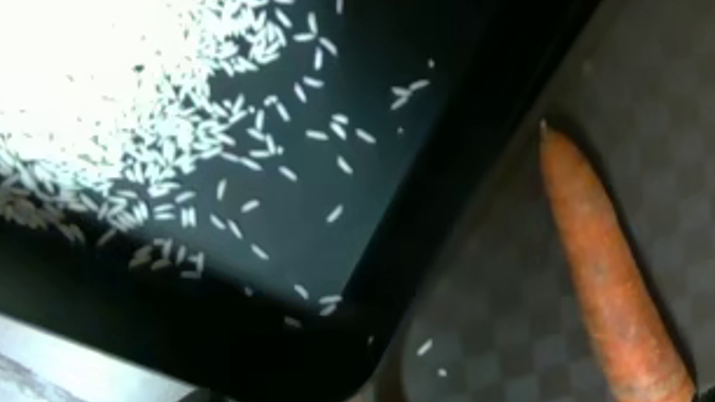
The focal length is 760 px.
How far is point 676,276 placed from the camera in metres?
0.27

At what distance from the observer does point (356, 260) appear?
0.833ft

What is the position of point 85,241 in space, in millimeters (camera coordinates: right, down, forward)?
(-82, 12, 244)

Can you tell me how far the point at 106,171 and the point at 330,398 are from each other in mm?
95

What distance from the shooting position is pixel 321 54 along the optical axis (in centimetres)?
23.7

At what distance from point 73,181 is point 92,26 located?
46 mm

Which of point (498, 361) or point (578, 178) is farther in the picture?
point (498, 361)

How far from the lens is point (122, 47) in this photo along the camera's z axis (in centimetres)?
23.2

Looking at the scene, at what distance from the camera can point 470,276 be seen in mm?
260

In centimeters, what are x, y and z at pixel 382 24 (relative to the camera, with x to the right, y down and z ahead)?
(0.8, -5.5, 23.7)

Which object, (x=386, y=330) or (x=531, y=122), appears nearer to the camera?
(x=386, y=330)

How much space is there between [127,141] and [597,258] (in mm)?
152

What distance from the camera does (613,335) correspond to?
0.809ft

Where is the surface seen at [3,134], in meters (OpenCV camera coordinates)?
(-0.102, -0.020, 0.235)

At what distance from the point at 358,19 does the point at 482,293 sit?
4.00 inches

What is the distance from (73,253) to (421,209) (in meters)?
0.11

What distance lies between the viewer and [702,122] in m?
0.26

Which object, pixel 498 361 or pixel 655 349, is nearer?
pixel 655 349

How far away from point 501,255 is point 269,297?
0.08m

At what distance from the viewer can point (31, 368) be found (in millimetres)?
255

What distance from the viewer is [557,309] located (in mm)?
266
